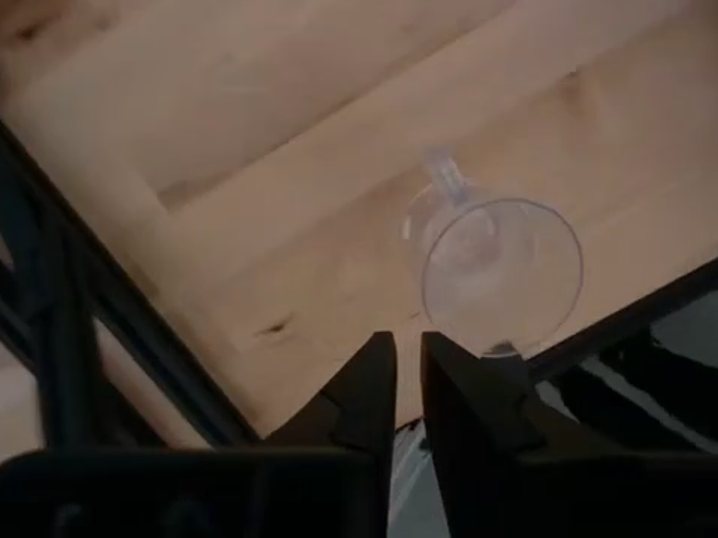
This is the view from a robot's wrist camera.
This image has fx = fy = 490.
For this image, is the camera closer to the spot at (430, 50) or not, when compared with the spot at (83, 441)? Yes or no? no
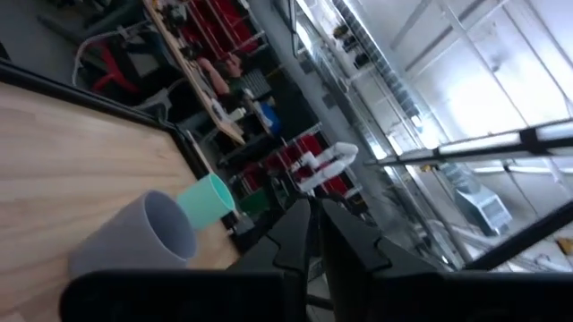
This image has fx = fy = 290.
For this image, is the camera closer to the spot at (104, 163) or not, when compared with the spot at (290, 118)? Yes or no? yes
